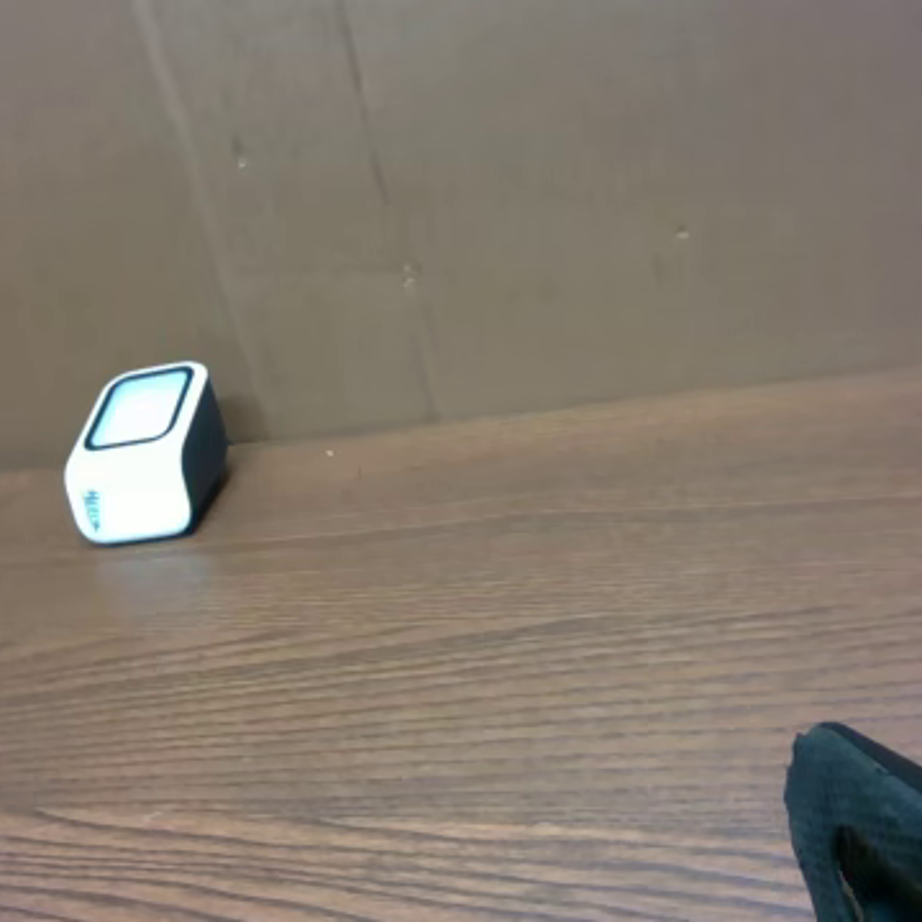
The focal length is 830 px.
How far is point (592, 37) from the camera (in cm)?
51.3
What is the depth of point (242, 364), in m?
0.686
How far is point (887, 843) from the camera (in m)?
0.077
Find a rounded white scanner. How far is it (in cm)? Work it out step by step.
Location: (149, 452)
Endpoints: (64, 471), (225, 439)
Size in the image = sqrt((225 - 64)^2 + (471 - 439)^2) = 164 px
Real size ≈ 11.8 cm
Depth = focal length * real size / size in the image = 830 * 11.8 / 164 = 59.7 cm
